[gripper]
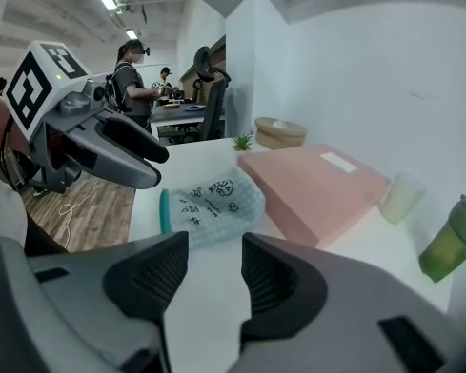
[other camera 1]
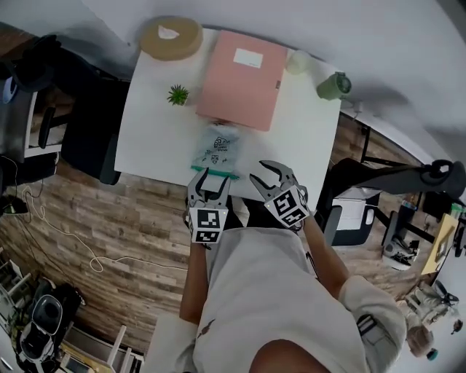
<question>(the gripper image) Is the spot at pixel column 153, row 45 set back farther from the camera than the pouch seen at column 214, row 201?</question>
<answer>yep</answer>
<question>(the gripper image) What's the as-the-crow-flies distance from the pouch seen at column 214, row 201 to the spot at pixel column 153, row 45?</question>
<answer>578.4 cm</answer>
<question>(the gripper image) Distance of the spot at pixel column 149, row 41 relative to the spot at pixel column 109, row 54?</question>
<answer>134.5 cm</answer>
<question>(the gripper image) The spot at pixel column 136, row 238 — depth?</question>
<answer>20.3 cm</answer>
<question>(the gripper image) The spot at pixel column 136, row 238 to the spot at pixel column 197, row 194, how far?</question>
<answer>13.1 cm</answer>
